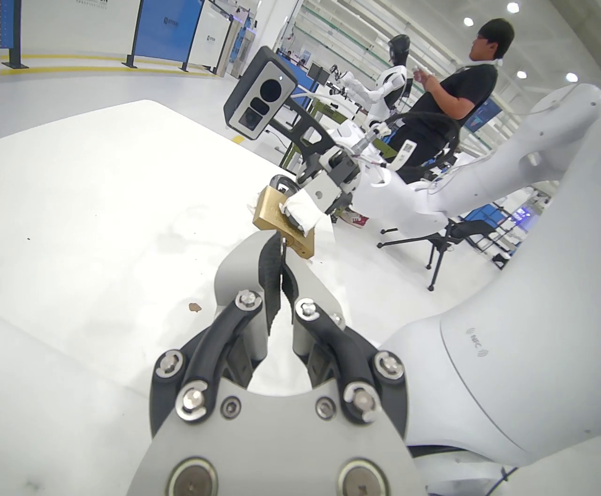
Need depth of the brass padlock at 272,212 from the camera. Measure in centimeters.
13.2

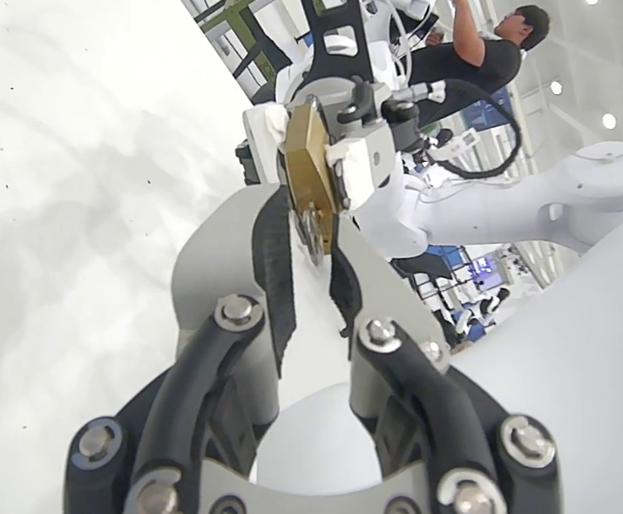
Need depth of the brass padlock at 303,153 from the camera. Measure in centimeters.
12.8

